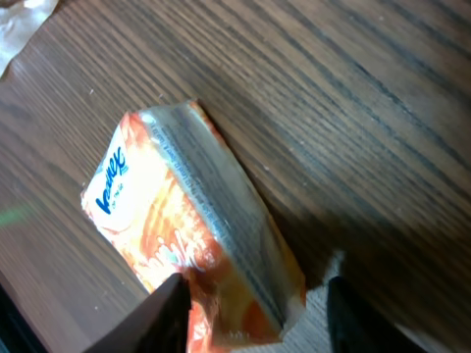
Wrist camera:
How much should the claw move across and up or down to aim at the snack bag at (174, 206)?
0.024 meters to the left; 0.029 meters up.

